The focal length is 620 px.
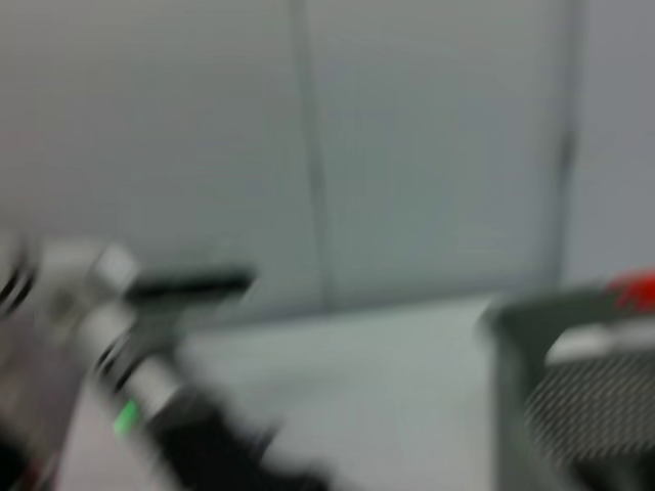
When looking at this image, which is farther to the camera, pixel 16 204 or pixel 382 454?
pixel 16 204

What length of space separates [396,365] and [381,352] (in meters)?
0.032

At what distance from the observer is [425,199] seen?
763mm

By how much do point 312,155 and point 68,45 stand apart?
10.68 inches

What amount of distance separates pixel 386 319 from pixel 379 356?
0.090 meters

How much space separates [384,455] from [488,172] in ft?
1.227

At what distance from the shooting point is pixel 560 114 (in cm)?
74.5

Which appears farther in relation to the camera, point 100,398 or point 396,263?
point 396,263

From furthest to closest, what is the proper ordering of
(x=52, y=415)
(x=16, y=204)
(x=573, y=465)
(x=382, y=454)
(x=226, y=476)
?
(x=52, y=415), (x=16, y=204), (x=382, y=454), (x=573, y=465), (x=226, y=476)

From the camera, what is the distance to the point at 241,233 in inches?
28.66

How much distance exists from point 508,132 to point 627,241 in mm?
194

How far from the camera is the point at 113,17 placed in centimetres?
61.1

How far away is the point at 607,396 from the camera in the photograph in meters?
0.481

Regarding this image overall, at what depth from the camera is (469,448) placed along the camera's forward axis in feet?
1.884

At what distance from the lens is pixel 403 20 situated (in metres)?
0.677

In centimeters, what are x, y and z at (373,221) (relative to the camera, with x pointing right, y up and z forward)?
(4.8, 3.2, 76.0)

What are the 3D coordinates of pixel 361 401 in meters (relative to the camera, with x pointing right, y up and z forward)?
(0.029, -0.160, 0.645)

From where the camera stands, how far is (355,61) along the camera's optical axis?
2.233 ft

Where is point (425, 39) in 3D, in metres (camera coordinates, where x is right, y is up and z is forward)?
(0.101, 0.231, 0.689)

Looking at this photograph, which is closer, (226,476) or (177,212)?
(226,476)

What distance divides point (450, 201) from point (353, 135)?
15.4 centimetres

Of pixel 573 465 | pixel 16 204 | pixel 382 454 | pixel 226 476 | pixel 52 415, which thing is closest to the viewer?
pixel 226 476

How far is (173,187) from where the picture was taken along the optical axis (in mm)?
687
